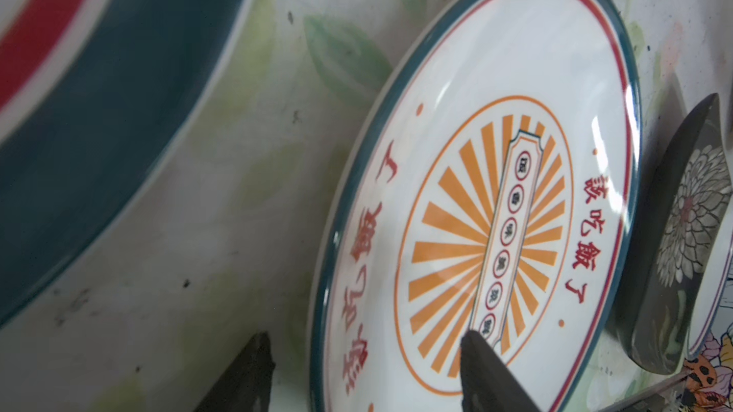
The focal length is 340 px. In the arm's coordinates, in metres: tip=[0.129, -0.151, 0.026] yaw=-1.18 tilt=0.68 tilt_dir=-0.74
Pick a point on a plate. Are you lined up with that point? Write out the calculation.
Plate: at (477, 230)
Where the gripper would land if it went straight down: (353, 344)
Error right in the picture ≈ 0.067 m
Error up in the picture ≈ 0.015 m
Picture right, in the arm's axes = (cos(yaw), sin(yaw)) = (cos(-1.18), sin(-1.18)) = (0.381, -0.925)
Picture up, in the arm's axes = (-sin(yaw), cos(yaw)) = (0.925, 0.381)
Move = error right × picture right + error up × picture up = 0.067 × (0.381, -0.925) + 0.015 × (0.925, 0.381) = (0.039, -0.056) m
Goal = tip + move = (0.129, -0.151) + (0.039, -0.056) = (0.168, -0.207) m
Length of the move = √(0.039² + (-0.056)²) = 0.068 m
Lined up (within 0.02 m)? 0.068 ≥ 0.02, so no
